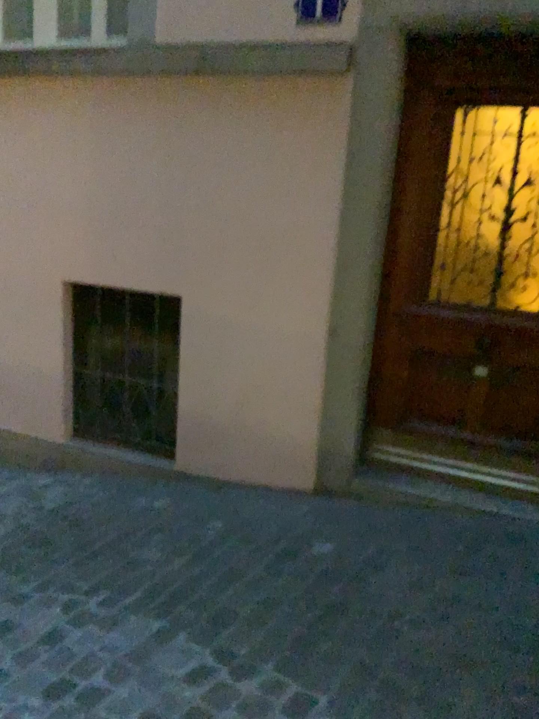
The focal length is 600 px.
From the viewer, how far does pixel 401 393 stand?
2996mm

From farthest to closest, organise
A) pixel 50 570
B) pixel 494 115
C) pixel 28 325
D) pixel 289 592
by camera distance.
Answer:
pixel 28 325 > pixel 494 115 > pixel 50 570 > pixel 289 592

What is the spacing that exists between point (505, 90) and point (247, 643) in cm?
241

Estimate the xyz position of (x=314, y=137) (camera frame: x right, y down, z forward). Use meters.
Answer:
(0.21, -0.96, 2.72)

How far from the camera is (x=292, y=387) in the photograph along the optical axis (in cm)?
299

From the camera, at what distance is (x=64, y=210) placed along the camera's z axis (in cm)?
328

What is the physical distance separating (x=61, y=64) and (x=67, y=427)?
6.53ft

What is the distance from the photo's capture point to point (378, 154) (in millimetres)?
2664

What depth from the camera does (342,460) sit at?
117 inches

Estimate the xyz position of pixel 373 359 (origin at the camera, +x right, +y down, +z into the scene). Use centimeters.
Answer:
(52, 4, 297)

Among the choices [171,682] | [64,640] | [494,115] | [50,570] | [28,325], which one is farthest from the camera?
[28,325]

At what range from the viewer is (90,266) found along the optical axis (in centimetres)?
330

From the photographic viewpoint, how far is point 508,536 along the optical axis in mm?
2488

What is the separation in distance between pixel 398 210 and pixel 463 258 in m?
0.38

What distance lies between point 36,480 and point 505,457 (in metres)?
2.47

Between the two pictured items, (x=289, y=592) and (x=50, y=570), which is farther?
(x=50, y=570)

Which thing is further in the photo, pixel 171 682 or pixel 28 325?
pixel 28 325

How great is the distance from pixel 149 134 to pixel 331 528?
208 cm

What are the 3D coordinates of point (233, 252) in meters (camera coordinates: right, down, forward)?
(-0.17, -0.48, 2.96)

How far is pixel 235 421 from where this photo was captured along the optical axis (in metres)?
3.14

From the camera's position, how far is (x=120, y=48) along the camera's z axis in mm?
2973

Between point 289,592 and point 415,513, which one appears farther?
point 415,513

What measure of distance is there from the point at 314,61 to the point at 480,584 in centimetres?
223
